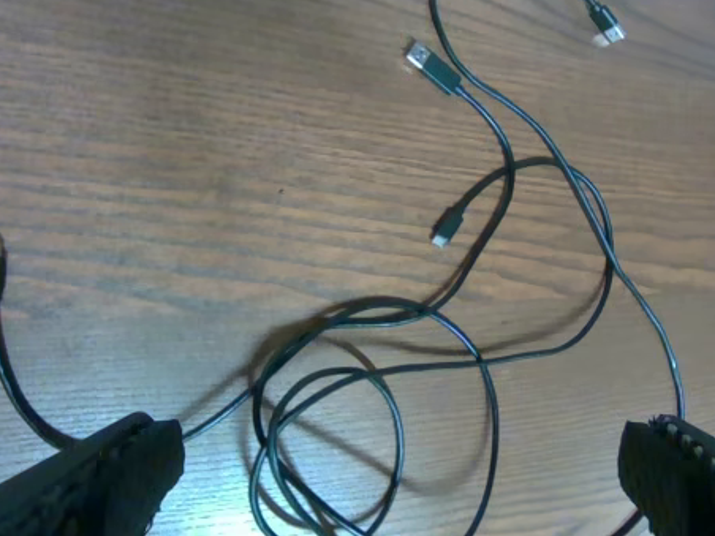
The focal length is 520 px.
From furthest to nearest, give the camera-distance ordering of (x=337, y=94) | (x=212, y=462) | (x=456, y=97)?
(x=456, y=97) → (x=337, y=94) → (x=212, y=462)

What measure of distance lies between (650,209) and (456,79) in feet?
0.681

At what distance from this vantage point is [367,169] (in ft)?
1.097

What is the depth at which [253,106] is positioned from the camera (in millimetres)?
312

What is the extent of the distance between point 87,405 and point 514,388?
0.896 feet

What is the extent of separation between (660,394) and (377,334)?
26.7 centimetres

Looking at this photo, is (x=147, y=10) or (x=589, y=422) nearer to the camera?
(x=147, y=10)

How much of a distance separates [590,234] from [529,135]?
9.4cm

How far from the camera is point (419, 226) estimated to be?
0.346 m

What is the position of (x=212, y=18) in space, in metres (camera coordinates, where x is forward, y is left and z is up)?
(0.304, 0.083, 0.145)

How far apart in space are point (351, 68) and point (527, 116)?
137 millimetres

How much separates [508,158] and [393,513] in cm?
25.9

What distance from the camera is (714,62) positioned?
43.8cm

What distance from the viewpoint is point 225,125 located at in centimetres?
30.7

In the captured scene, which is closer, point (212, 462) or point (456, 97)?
point (212, 462)

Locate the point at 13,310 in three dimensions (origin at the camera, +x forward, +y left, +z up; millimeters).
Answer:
(276, 174, -22)

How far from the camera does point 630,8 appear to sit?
40.6 centimetres

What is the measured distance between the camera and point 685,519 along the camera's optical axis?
0.241 ft

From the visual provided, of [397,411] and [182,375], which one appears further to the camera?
[397,411]

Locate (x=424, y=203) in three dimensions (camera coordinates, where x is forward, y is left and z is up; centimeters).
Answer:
(34.7, -4.6, 4.4)

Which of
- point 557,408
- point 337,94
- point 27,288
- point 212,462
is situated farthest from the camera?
point 557,408

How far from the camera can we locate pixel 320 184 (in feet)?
1.065

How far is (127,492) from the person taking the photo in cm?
8.1
